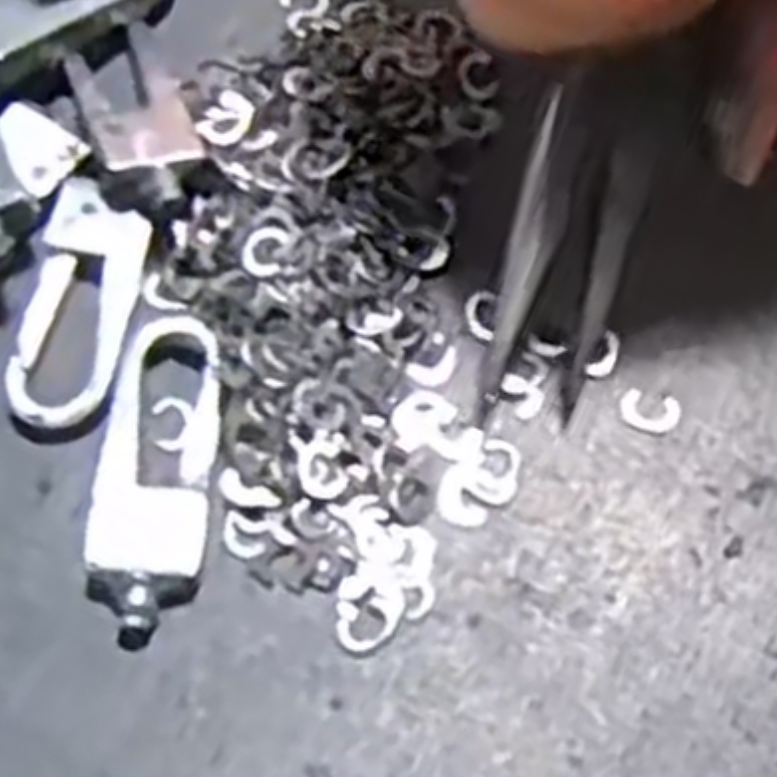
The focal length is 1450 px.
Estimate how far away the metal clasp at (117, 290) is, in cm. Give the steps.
Edge pixels: (98, 186), (32, 430)
True span ≈ 3.6 cm
Apparent span = √((98 − 32)² + (430 − 186)²) = 253 px
Depth = focal length × true span ÷ apparent span = 1450 × 3.6 ÷ 253 = 20.6 cm
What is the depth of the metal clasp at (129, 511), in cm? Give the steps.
Edge pixels: (184, 314), (126, 649)
True span ≈ 4.6 cm
Apparent span = √((184 − 126)² + (649 − 314)²) = 340 px
Depth = focal length × true span ÷ apparent span = 1450 × 4.6 ÷ 340 = 19.6 cm
